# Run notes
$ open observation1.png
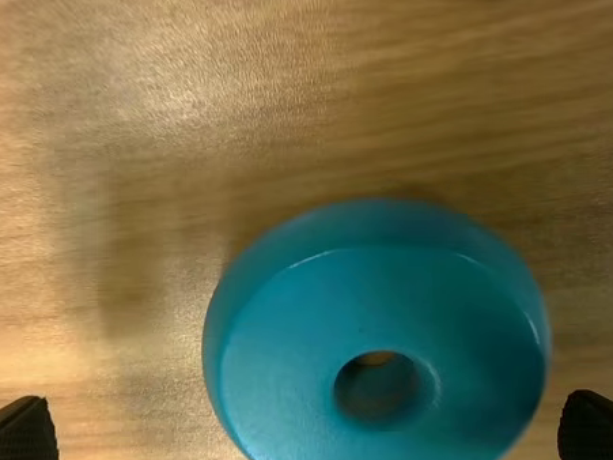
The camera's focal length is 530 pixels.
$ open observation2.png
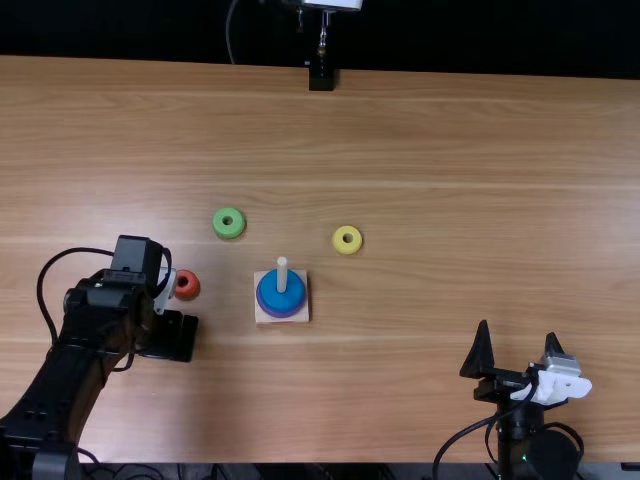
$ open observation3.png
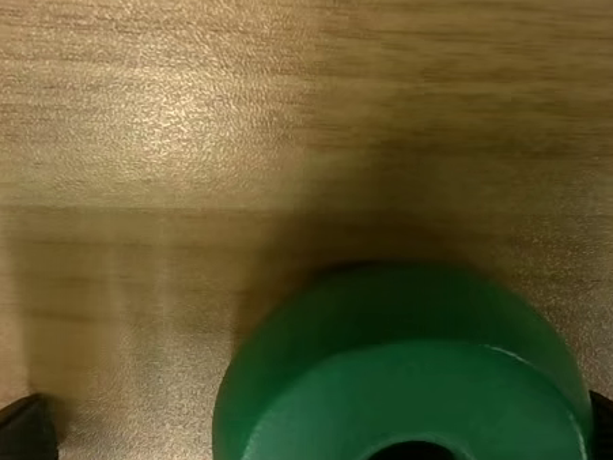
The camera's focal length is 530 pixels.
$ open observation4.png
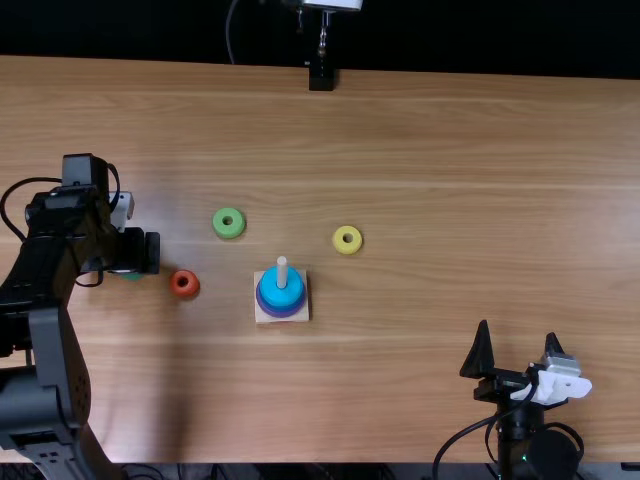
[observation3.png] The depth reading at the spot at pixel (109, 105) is 7.3 cm.
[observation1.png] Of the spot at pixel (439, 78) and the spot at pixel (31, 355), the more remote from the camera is the spot at pixel (31, 355).
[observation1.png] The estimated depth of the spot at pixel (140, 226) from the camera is 10.2 cm.
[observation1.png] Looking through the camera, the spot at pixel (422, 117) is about 9.4 cm away.
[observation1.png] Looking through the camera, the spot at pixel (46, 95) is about 9.3 cm away.
